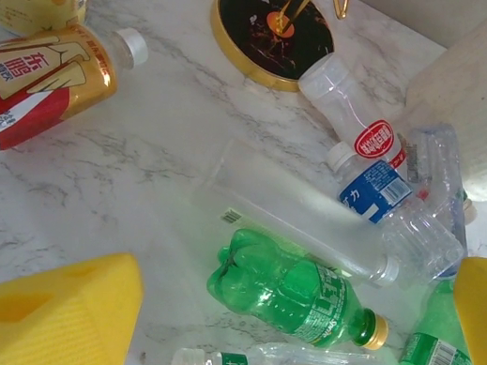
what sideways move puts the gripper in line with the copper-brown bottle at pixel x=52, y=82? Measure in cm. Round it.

left by 17 centimeters

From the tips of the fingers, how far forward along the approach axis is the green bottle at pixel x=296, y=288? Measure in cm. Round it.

13 centimeters

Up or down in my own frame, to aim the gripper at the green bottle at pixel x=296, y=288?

down

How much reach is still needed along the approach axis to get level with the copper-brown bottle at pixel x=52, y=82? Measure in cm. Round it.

17 centimeters

